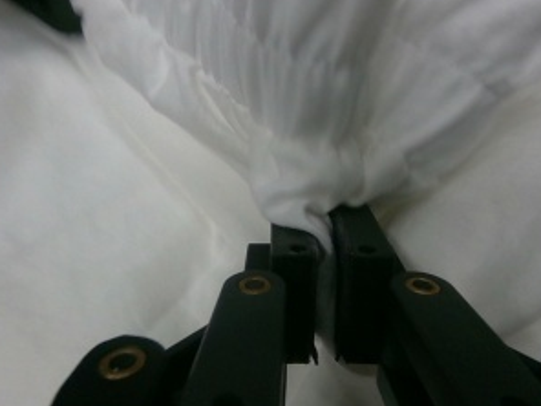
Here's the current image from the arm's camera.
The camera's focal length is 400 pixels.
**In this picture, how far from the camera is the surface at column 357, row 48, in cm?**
~9.2 centimetres

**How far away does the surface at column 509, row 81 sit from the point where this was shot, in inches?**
~4.4 inches

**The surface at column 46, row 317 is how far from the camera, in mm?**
~146 millimetres

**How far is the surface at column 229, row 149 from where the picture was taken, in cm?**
~11.3 centimetres

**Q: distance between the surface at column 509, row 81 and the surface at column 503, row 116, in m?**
~0.011 metres

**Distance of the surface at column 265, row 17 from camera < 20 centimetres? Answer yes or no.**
yes

